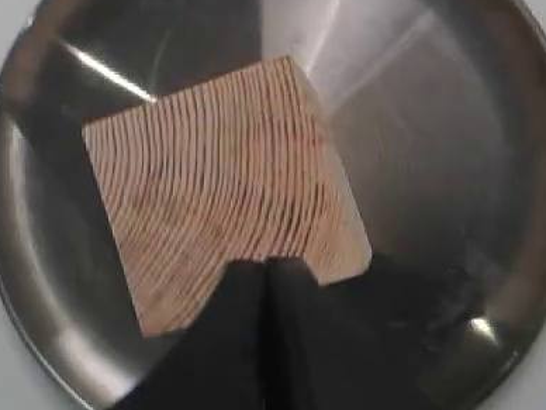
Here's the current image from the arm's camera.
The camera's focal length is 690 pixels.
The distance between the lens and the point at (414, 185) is 11.8 inches.
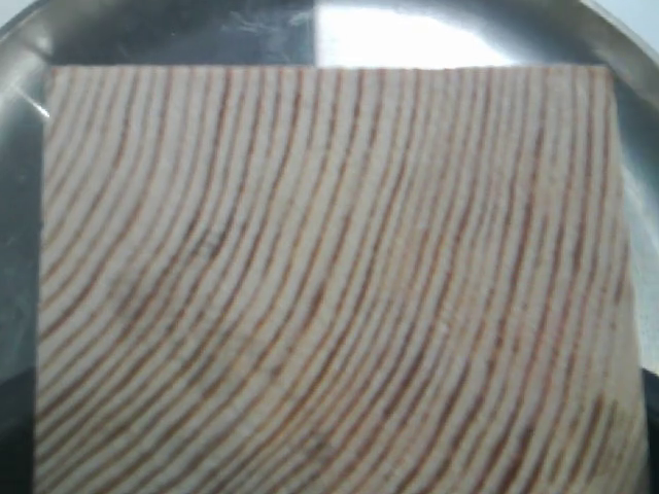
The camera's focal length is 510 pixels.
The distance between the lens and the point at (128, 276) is 2.7 inches.
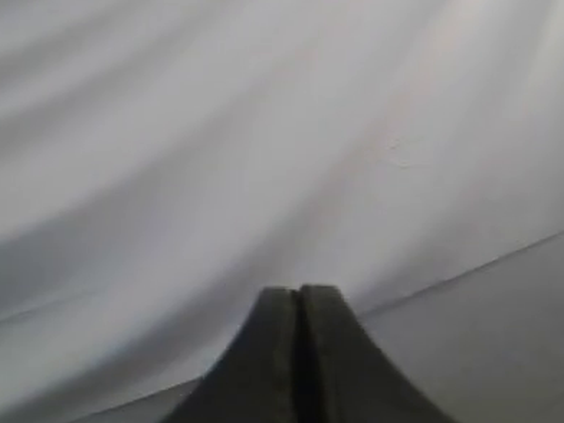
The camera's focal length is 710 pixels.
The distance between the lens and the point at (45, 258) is 43.3 inches.
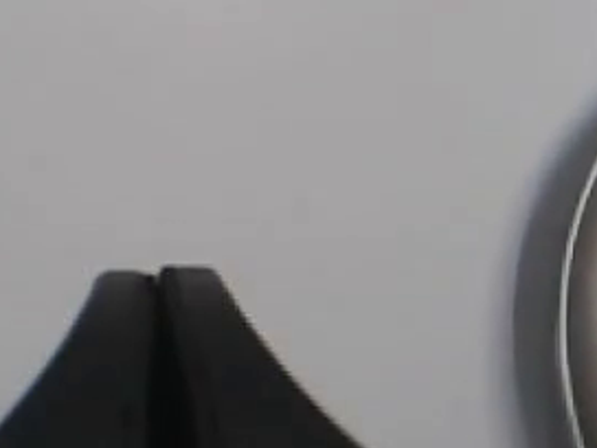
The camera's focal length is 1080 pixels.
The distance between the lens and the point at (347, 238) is 15.6 inches.
